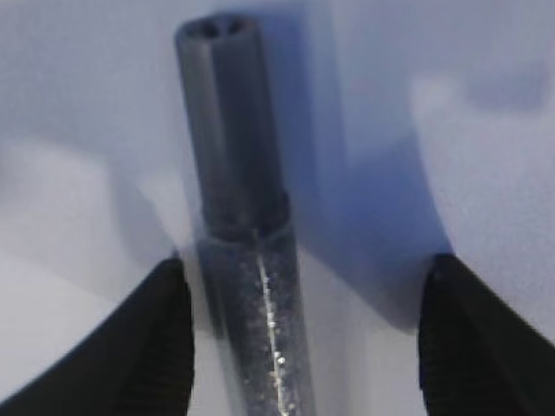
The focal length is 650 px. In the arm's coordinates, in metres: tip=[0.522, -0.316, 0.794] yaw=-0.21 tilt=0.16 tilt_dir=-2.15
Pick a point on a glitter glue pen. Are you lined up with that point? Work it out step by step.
Glitter glue pen: at (248, 300)
Spot straight below the gripper: (304, 276)
Error right in the picture ≈ -0.009 m
Error up in the picture ≈ 0.006 m (as if seen from straight overhead; perspective puts the point's pixel below the landing spot)
Picture right, in the arm's axes = (cos(yaw), sin(yaw)) = (cos(-0.21), sin(-0.21)) = (0.978, -0.208)
Picture up, in the arm's axes = (-sin(yaw), cos(yaw)) = (0.208, 0.978)
Move = error right · picture right + error up · picture up = -0.009 · (0.978, -0.208) + 0.006 · (0.208, 0.978) = (-0.008, 0.008) m
Goal = tip + move = (0.522, -0.316) + (-0.008, 0.008) = (0.514, -0.308) m
Distance to move = √((-0.008)² + 0.008²) = 0.011 m
Lined up (within 0.02 m)? 0.011 < 0.02, so yes
